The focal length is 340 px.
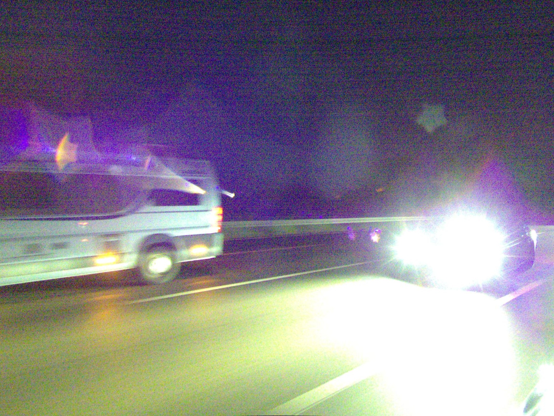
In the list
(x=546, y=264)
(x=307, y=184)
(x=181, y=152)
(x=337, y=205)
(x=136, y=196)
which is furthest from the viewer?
(x=337, y=205)

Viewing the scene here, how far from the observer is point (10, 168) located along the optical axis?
17.4ft

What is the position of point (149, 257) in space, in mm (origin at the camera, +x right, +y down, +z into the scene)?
(-2430, 900, 6573)

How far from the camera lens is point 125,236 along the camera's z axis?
6.30 meters

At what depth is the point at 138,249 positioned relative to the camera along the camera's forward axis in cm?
647

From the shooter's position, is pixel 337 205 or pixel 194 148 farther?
pixel 337 205

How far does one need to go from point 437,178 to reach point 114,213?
42352mm

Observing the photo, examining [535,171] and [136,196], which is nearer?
[136,196]

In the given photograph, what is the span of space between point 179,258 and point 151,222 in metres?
0.90

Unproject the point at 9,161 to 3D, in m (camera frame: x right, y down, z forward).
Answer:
(-4.12, -0.69, 5.33)

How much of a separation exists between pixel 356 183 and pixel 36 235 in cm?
3438

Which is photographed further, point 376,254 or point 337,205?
point 337,205

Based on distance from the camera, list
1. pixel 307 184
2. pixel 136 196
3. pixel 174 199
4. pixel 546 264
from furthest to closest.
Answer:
pixel 307 184 > pixel 546 264 > pixel 174 199 > pixel 136 196

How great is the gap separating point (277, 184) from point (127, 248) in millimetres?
18909

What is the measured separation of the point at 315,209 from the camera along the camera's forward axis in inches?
948

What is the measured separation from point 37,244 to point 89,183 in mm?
1218

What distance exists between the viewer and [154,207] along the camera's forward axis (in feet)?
21.9

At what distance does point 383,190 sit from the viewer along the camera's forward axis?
33.9 metres

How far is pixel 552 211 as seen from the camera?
6200 cm

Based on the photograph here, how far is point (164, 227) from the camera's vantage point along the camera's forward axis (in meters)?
6.80

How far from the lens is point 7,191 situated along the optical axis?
17.3 feet

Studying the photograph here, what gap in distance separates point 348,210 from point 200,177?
21.8 metres

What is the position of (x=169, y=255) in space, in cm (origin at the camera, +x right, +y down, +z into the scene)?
(-213, 90, 683)
